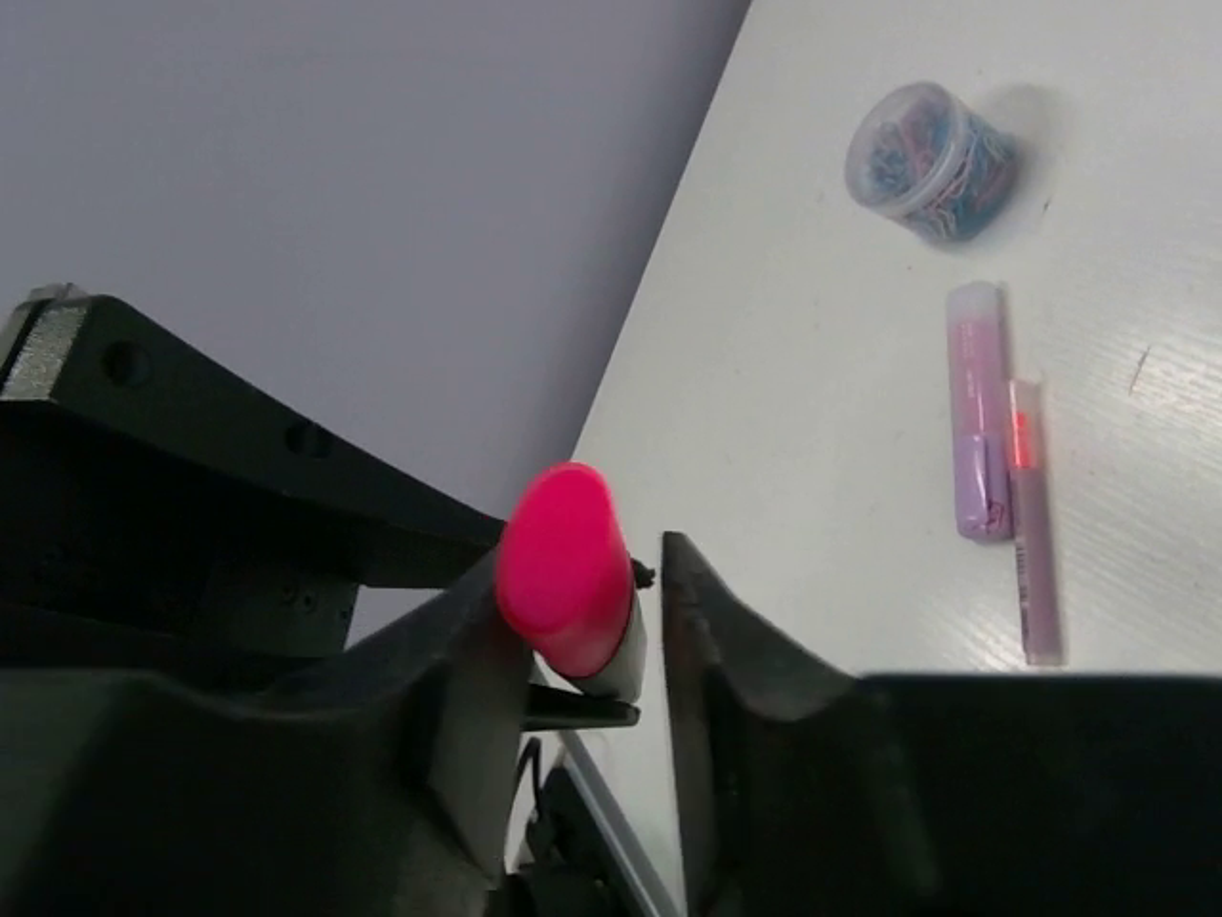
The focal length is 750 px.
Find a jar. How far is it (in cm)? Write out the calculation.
Position in the image: (932, 155)
Edges: (863, 120), (999, 211)
Size in the image = sqrt((999 - 863)^2 + (211 - 120)^2) = 164 px
Physical size ≈ 7.7 cm
Distance from the camera = focal length * physical size / size in the image = 750 * 7.7 / 164 = 35.2 cm
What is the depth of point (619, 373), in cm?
59.6
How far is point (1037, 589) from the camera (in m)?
0.305
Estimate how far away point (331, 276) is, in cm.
53.0
